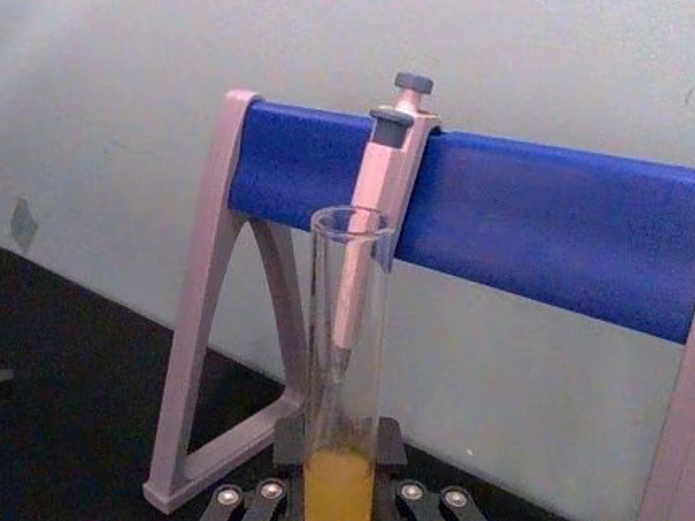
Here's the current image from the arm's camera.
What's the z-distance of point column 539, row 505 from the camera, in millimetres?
463 mm
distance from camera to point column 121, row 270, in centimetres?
69.9 cm
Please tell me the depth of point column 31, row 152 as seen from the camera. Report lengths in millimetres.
745 mm
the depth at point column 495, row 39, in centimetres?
39.6 cm
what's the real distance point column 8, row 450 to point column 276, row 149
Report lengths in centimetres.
31.0 cm
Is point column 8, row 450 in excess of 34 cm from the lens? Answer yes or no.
Yes
